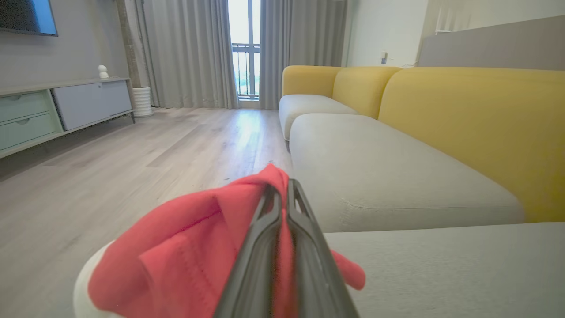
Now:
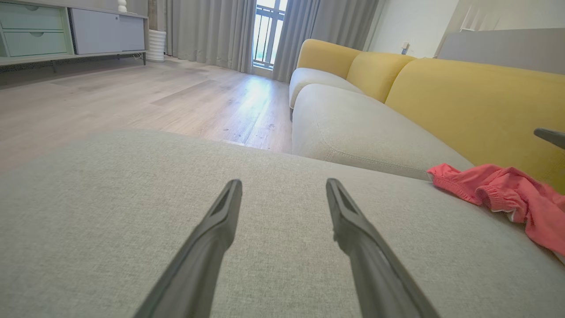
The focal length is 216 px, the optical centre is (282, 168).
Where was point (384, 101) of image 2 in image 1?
[377, 117]
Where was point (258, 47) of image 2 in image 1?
[241, 82]
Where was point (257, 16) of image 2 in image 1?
[234, 53]
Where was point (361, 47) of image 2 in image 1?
[339, 62]
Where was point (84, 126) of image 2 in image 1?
[83, 210]
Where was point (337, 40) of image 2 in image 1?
[315, 60]
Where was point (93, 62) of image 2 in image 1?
[83, 131]
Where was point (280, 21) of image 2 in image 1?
[256, 54]
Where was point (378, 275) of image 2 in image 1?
on the gripper
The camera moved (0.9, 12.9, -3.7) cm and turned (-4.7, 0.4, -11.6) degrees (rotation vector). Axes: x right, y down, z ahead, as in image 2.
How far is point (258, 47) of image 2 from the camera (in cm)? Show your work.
Match in image 1: (241, 82)
Lens distortion: small
Without the rotation = (241, 82) rotated by (4.7, -0.4, 11.6) degrees = (259, 54)
Disparity in y = 54 - 47 = 7 px, too small to triangulate
Estimated depth ≈ 336.1 cm
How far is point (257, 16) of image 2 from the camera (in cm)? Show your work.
Match in image 1: (234, 53)
Lens distortion: small
Without the rotation = (234, 53) rotated by (4.7, -0.4, 11.6) degrees = (257, 21)
Disparity in y = 21 - 16 = 5 px, too small to triangulate
Estimated depth ≈ 315.0 cm
